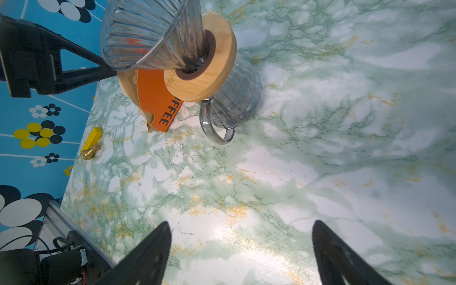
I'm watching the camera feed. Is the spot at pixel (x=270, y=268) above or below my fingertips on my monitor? below
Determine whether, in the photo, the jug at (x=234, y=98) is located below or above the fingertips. above
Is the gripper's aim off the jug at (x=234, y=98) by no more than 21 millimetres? no
